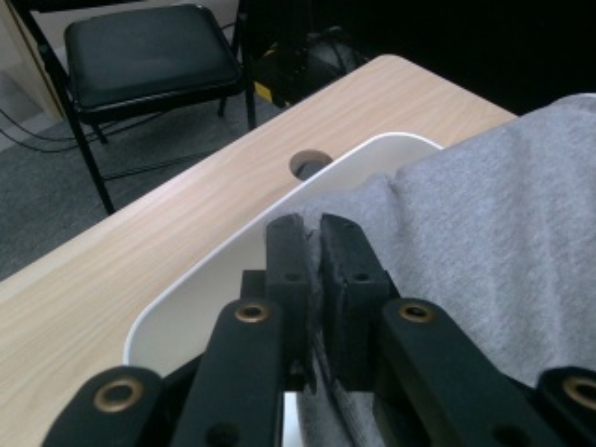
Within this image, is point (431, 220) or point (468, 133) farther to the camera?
point (468, 133)

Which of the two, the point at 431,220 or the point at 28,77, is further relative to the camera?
the point at 28,77

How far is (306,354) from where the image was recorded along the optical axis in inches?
3.26

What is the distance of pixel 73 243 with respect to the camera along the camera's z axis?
0.355 m

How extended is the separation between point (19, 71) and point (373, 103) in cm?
146.2

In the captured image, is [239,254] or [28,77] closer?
[239,254]

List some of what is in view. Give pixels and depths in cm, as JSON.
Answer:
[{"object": "grey cloth", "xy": [518, 244], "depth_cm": 16.9}]

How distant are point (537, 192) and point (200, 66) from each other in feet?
2.943

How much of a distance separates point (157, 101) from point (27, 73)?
0.824 m

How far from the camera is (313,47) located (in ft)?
5.649

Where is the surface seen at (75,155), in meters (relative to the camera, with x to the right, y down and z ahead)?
(-0.746, -0.228, 1.303)

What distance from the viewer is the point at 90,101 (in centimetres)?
84.8

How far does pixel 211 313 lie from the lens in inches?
10.90

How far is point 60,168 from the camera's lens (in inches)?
49.86

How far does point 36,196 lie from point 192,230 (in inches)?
42.81

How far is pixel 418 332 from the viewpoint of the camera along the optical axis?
70 millimetres

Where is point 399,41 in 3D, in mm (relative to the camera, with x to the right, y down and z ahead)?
(367, -661, 1493)

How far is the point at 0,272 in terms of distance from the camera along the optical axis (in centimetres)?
103.7
